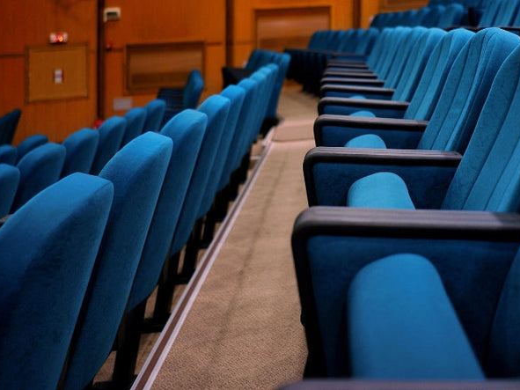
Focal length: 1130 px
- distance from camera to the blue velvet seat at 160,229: 307 cm.
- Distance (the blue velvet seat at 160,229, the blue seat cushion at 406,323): 128 cm.
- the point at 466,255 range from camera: 239 cm.
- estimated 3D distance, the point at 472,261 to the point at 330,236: 31 cm.
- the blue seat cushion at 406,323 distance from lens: 194 cm.
